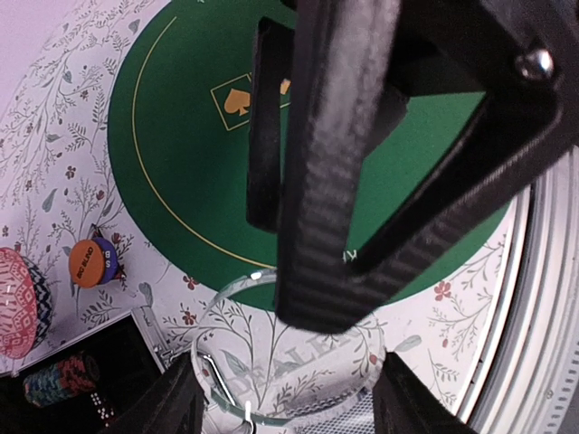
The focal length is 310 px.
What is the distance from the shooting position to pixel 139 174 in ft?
0.943

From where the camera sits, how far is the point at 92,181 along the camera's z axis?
0.292m

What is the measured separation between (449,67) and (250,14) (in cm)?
32.2

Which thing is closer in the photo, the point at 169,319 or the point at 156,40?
the point at 169,319

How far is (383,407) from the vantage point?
0.202 ft

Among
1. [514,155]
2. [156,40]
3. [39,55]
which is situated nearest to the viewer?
[514,155]

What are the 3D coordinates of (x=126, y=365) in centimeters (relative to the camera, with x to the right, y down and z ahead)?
(-14.9, 14.2, 23.6)

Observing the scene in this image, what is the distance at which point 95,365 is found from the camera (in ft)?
0.771

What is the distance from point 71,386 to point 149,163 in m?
0.237

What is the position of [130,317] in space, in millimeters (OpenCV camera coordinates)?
(-134, 90, 232)

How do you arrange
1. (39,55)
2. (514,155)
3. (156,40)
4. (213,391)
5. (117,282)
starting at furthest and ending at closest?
(39,55) → (156,40) → (117,282) → (213,391) → (514,155)

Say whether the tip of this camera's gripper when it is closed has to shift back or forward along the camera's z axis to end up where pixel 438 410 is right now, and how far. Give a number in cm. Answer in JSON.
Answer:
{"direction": "back", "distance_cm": 3.6}

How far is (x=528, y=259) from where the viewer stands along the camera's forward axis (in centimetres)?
25.6

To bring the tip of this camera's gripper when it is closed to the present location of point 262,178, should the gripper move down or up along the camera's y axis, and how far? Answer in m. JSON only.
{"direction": "up", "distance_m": 0.064}

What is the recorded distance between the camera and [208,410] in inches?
2.80

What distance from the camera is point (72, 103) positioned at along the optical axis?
0.318 metres

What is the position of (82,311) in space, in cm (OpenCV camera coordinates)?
(-21.5, 10.4, 26.6)

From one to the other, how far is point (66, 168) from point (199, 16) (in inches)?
9.74

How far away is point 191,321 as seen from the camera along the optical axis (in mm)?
258

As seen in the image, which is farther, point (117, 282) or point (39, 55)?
point (39, 55)

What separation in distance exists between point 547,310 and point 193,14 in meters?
0.539

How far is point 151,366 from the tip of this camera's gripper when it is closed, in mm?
185

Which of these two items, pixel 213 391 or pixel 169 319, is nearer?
pixel 213 391

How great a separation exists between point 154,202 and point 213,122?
0.320 ft

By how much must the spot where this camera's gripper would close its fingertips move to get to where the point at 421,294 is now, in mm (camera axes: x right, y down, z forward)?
(118, 20, 156)

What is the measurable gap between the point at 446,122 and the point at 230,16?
0.911 feet

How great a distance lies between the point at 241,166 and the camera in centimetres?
28.0
